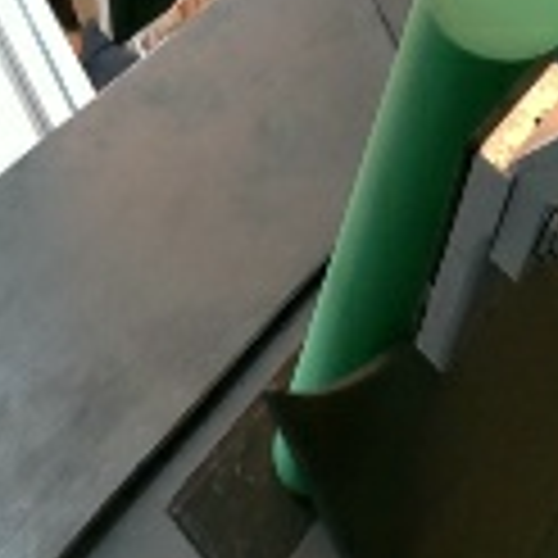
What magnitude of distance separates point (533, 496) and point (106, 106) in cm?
39.1

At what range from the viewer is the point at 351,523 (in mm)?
157

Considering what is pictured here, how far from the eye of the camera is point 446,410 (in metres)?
0.174

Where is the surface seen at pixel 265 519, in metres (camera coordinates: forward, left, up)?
(0.243, 0.005, -0.062)

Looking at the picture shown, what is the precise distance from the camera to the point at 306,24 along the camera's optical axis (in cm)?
55.8

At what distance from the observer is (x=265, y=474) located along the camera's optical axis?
0.250 meters

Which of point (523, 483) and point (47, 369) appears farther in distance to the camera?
point (47, 369)

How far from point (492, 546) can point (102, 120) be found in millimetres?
387

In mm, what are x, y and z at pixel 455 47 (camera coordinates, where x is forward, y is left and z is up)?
(127, -31, 31)

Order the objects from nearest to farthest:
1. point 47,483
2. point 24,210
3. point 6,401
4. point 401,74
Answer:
point 401,74 → point 47,483 → point 6,401 → point 24,210

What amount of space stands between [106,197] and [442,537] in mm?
339

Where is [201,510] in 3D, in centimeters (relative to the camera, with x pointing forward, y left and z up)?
(24.1, 2.6, -5.9)

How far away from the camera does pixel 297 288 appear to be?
43.1 cm

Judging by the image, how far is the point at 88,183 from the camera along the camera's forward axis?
1.529ft

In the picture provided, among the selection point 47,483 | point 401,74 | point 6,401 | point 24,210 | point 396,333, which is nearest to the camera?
point 401,74

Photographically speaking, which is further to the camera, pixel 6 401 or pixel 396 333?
pixel 6 401

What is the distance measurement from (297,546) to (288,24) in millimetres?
384

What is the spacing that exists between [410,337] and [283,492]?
0.093 meters

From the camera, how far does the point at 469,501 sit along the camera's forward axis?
6.96 inches

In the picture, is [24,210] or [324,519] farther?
[24,210]

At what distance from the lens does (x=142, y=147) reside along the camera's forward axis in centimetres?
48.5

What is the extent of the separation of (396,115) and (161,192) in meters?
0.335

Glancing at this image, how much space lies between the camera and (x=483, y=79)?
5.06 inches
